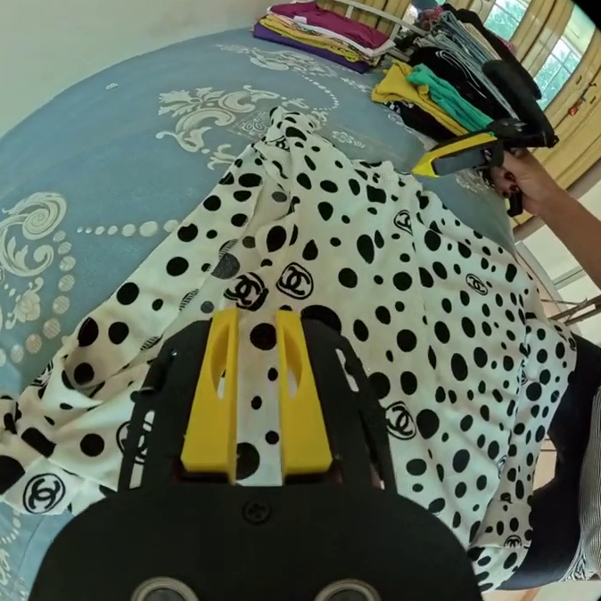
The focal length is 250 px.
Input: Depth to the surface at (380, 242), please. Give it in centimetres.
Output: 23.7 cm
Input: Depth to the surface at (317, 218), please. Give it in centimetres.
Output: 22.1 cm
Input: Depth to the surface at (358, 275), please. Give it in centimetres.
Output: 21.5 cm
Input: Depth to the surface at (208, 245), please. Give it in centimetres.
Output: 18.6 cm
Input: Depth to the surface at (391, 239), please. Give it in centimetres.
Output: 24.3 cm
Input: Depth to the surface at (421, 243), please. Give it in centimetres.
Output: 25.5 cm
